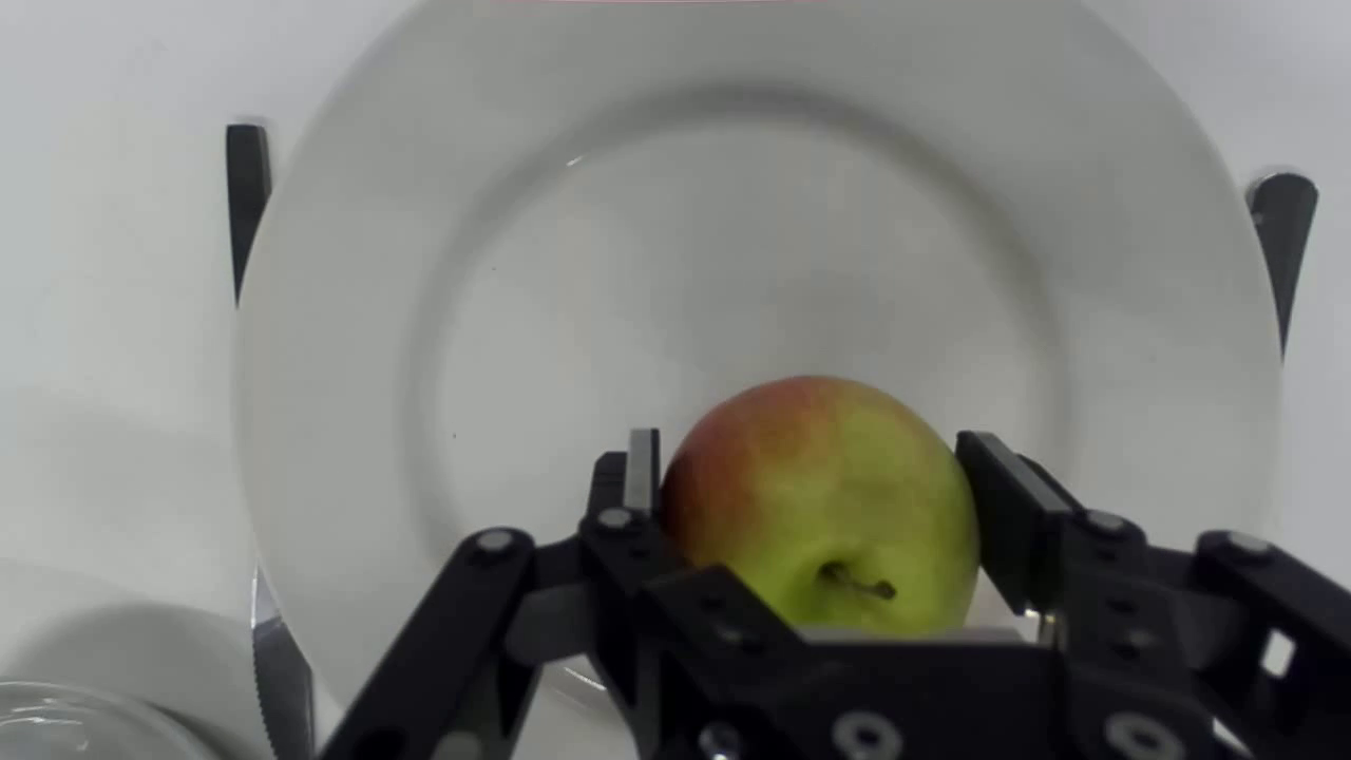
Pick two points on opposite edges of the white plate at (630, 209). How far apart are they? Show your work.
Actual size: about 26.5 cm
Edges: (238, 377), (1237, 193)
Size in the image = sqrt((1237 - 238)^2 + (377 - 193)^2) = 1016 px
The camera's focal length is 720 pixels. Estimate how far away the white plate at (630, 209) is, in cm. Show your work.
Distance = focal length * actual size / size in the image = 720 * 26.5 / 1016 = 18.8 cm
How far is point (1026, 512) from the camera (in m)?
0.13
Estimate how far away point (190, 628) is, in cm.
22.9
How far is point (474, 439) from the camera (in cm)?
20.8
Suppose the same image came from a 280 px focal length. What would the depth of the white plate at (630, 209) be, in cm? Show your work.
Distance = focal length * actual size / size in the image = 280 * 26.5 / 1016 = 7.3 cm
